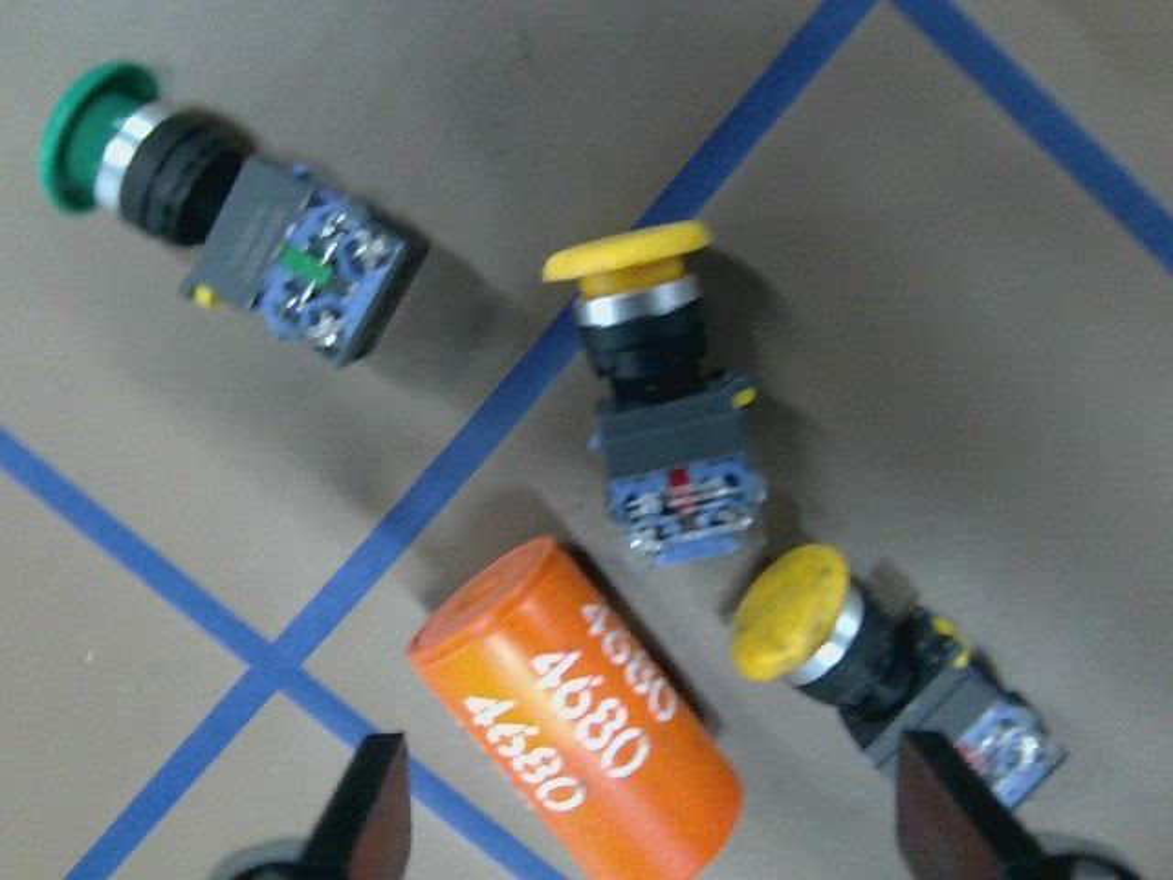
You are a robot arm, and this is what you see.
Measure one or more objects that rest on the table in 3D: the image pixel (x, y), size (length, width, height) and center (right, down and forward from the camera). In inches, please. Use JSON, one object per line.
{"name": "green push button switch", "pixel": [77, 134], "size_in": [1.4, 0.4, 1.4], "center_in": [-4.2, -2.6, 7.6]}
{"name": "yellow push button switch", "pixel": [796, 604], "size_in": [1.4, 0.5, 1.4], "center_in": [1.9, 1.6, 8.2]}

